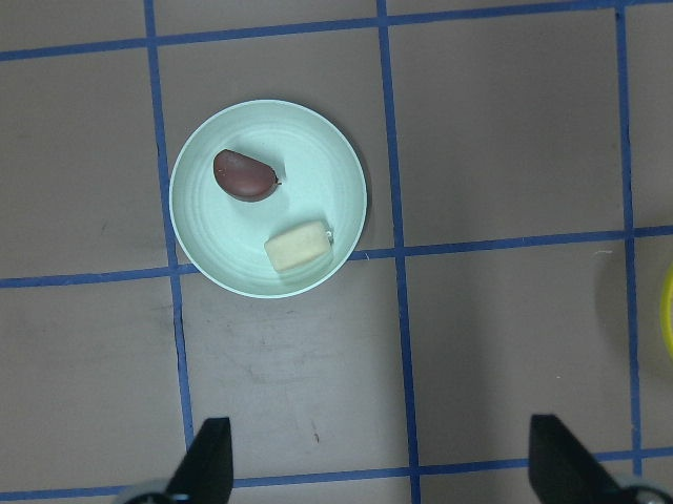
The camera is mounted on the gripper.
Say the depth of the spot at column 75, row 18. Report lengths in centimetres. Answer in a sentence.
Judging by eye, the spot at column 75, row 18 is 50.8 centimetres from the camera.
What's the depth of the spot at column 368, row 185 in this frame (centimetres)? Answer in a sentence.
In camera coordinates, the spot at column 368, row 185 has a depth of 51.3 centimetres.
Depth of the spot at column 155, row 355 from the viewer (centimetres)? Answer in a sentence.
The estimated depth of the spot at column 155, row 355 from the camera is 52.6 centimetres.
Let me know the depth of the spot at column 361, row 145. Report lengths in centimetres. Answer in a sentence.
The distance from the camera to the spot at column 361, row 145 is 51.1 centimetres.
distance from camera to the spot at column 424, row 456 (centimetres)? Answer in a sentence.
The camera is separated from the spot at column 424, row 456 by 52.8 centimetres.
